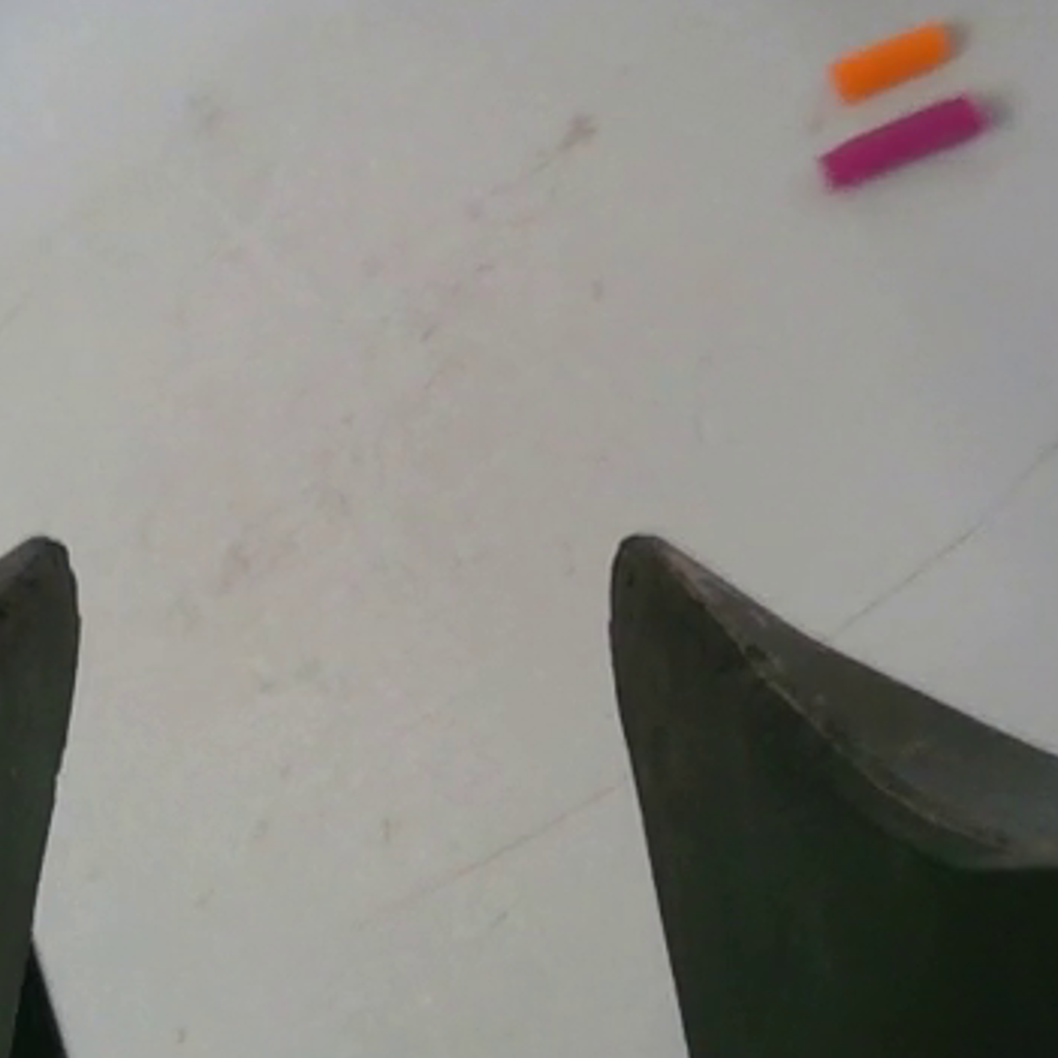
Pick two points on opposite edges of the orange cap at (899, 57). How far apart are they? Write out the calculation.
Physical span ≈ 3.4 cm
Endpoints: (832, 85), (952, 36)
Span in the image = √((952 − 832)² + (85 − 36)²) = 130 px
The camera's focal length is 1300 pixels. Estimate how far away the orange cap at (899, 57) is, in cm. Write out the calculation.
Distance = focal length × physical span / span in the image = 1300 × 3.4 / 130 = 34.0 cm
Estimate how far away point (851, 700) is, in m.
0.09
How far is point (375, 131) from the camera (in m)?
0.44
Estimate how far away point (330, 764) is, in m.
0.36
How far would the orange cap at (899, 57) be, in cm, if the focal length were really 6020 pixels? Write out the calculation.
Distance = focal length × physical span / span in the image = 6020 × 3.4 / 130 = 157.4 cm
